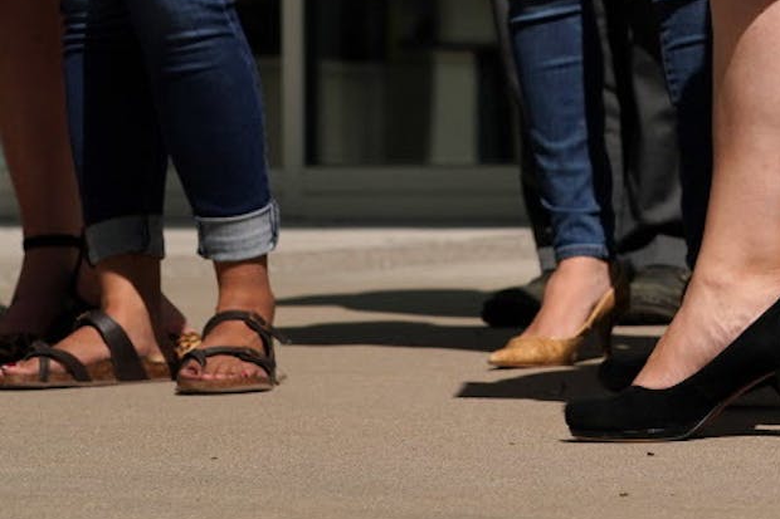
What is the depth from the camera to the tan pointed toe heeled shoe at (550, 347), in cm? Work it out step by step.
Opposite edges: (490, 366), (627, 275)
Real size parallel to the image plane: about 23.7 cm
Size in the image = sqrt((627 - 490)^2 + (366 - 275)^2) = 164 px
Focal length: about 5490 px
Distance = focal length * real size / size in the image = 5490 * 23.7 / 164 = 793.4 cm
